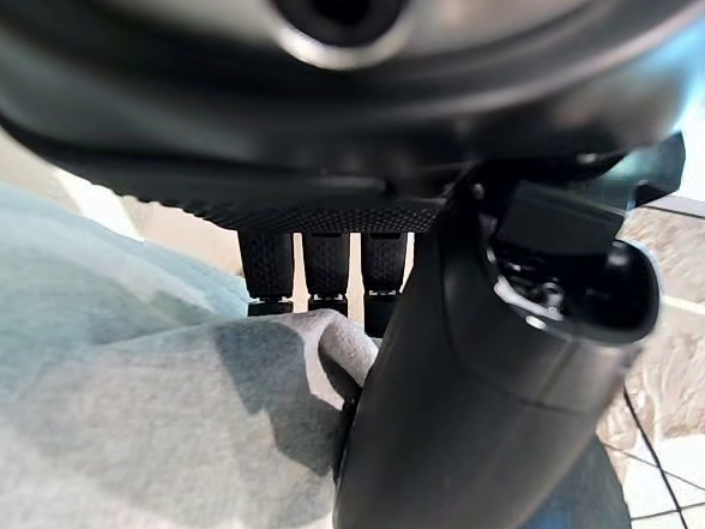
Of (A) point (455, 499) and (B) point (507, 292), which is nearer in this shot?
(B) point (507, 292)

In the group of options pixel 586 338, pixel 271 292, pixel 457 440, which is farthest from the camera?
pixel 271 292

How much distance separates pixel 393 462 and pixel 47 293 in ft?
0.349

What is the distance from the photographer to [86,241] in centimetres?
12.2

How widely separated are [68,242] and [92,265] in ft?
0.033

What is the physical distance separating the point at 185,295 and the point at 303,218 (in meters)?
0.063

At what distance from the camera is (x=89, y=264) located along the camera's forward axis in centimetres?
11.9

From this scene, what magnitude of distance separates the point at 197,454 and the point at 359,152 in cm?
9.4

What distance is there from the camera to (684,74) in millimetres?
45

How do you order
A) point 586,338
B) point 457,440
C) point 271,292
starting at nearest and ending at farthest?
point 586,338 → point 457,440 → point 271,292

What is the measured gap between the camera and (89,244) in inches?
4.83

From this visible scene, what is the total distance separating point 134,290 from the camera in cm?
12.1

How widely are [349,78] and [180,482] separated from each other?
10.8 centimetres

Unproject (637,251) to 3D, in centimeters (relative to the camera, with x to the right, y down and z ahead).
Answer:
(5.3, -0.2, 6.5)

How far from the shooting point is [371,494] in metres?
0.097

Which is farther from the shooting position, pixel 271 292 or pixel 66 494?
pixel 271 292

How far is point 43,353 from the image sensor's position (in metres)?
0.099

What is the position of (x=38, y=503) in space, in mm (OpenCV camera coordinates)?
(-64, 48, 75)

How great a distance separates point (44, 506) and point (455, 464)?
86 mm

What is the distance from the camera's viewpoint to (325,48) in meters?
0.051

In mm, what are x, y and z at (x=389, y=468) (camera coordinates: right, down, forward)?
(9, 52, 91)

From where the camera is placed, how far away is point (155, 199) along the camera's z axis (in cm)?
7.0

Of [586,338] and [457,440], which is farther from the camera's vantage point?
[457,440]
